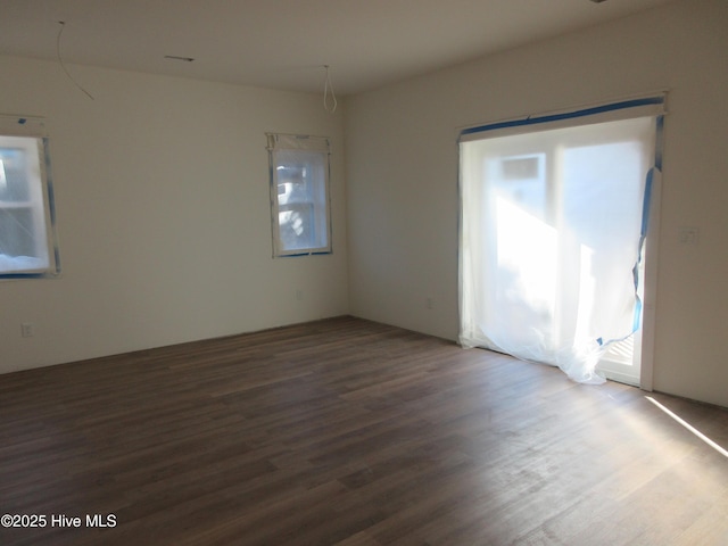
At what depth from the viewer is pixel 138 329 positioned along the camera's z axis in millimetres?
5102

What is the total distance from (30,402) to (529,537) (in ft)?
11.6

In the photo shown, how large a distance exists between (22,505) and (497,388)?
300 cm

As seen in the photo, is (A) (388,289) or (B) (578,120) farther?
(A) (388,289)

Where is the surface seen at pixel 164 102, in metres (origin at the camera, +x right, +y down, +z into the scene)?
(-1.97, -1.68, 5.09)

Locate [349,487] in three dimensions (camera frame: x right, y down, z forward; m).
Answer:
(-0.07, 1.06, 2.56)

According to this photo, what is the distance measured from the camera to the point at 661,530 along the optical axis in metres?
2.19

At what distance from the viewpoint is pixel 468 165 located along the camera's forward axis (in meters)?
4.89

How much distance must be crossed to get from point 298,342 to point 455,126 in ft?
8.67

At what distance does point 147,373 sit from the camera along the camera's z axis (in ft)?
14.4

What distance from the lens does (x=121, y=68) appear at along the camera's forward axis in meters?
4.78

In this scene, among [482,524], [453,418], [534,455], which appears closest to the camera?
[482,524]

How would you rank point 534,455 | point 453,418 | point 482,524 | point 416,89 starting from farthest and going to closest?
point 416,89, point 453,418, point 534,455, point 482,524

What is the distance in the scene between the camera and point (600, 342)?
396cm

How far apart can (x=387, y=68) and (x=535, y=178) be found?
180cm

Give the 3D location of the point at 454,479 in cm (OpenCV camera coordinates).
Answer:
(46, 104, 261)

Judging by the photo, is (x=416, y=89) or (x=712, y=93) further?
(x=416, y=89)

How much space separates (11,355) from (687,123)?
5576 millimetres

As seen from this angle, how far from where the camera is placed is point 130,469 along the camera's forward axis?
2.79 meters

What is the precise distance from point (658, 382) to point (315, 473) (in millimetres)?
2567

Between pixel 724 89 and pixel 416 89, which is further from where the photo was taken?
pixel 416 89

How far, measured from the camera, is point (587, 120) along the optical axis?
3.87 m

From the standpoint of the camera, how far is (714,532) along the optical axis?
2.17m
